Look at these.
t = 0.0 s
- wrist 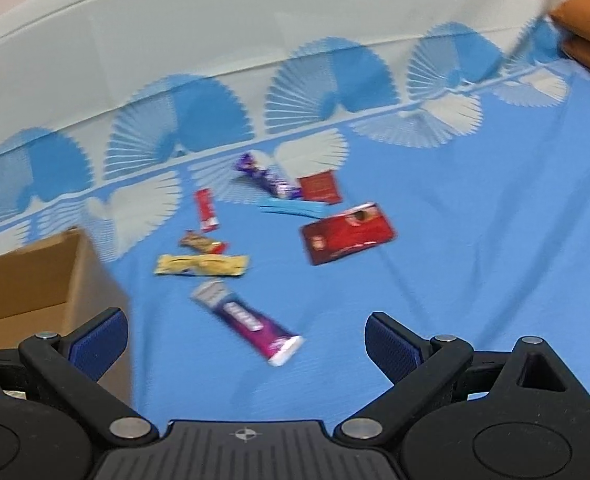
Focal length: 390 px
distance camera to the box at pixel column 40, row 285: 17 inches.
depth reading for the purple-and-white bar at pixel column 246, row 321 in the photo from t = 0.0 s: 16 inches.
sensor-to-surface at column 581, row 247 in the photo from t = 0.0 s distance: 15 inches.
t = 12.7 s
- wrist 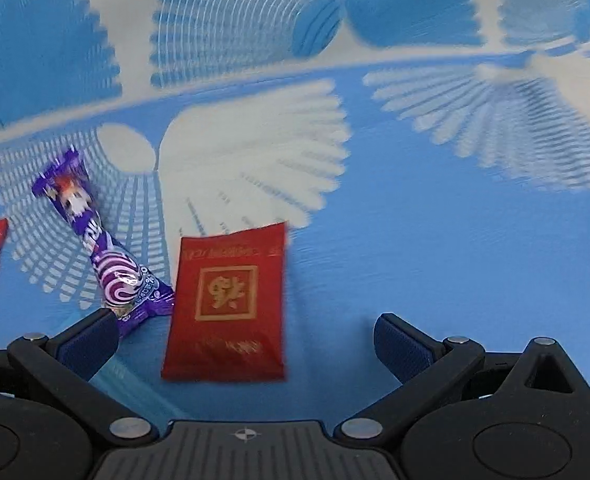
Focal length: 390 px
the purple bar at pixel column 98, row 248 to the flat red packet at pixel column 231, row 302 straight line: 3 inches.
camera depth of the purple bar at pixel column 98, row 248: 7 inches.
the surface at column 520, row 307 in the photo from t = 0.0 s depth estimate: 14 inches.
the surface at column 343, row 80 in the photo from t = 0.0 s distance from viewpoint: 27 inches.
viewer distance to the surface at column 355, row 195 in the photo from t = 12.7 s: 8 inches.
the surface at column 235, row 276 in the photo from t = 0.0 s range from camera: 19 inches.
